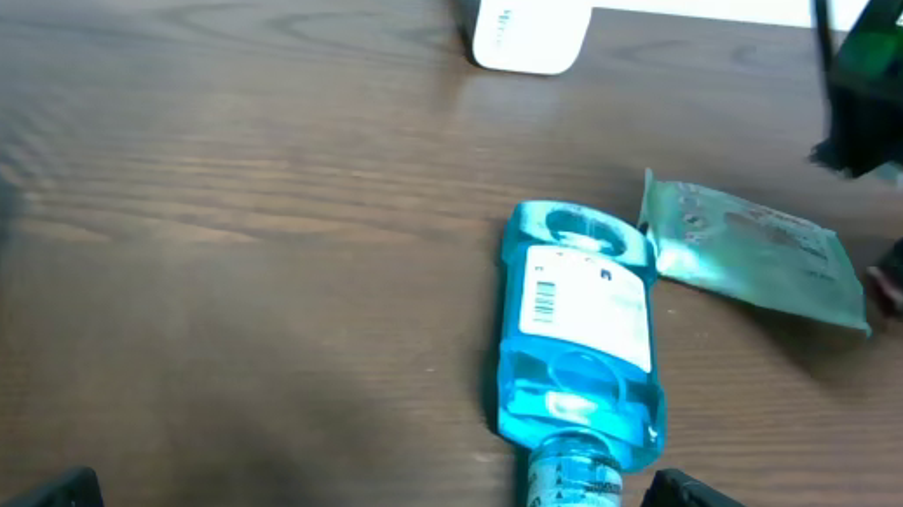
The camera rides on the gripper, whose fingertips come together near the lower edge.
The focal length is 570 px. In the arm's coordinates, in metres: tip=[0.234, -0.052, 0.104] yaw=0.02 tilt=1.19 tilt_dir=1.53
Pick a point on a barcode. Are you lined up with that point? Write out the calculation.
Barcode: pixel (544, 286)
Spot straight below the gripper: below the image
Gap right in the image ≈ 0.092 m
Gap up in the image ≈ 0.134 m
Image right, in the arm's axes = (cos(yaw), sin(yaw)) = (cos(0.02), sin(0.02)) = (1.000, 0.020)
Image up, in the arm's axes = (-sin(yaw), cos(yaw)) = (-0.020, 1.000)
Move = gap right × image right + gap up × image up = 0.092 × (1.000, 0.020) + 0.134 × (-0.020, 1.000) = (0.089, 0.136) m
Goal = tip + move = (0.234, -0.052) + (0.089, 0.136) = (0.323, 0.084) m
Length of the move = √(0.089² + 0.136²) = 0.163 m
Lined up (within 0.02 m)? 0.163 ≥ 0.02, so no
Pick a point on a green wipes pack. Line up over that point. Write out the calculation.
Green wipes pack: pixel (738, 250)
Spot straight below the gripper: below the image
Gap right in the image ≈ 0.214 m
Gap up in the image ≈ 0.183 m
Image right, in the arm's axes = (cos(yaw), sin(yaw)) = (cos(0.02), sin(0.02)) = (1.000, 0.020)
Image up, in the arm's axes = (-sin(yaw), cos(yaw)) = (-0.020, 1.000)
Move = gap right × image right + gap up × image up = 0.214 × (1.000, 0.020) + 0.183 × (-0.020, 1.000) = (0.210, 0.187) m
Goal = tip + move = (0.234, -0.052) + (0.210, 0.187) = (0.444, 0.135) m
Length of the move = √(0.210² + 0.187²) = 0.281 m
Lined up to begin with (within 0.02 m)? 0.281 ≥ 0.02, so no
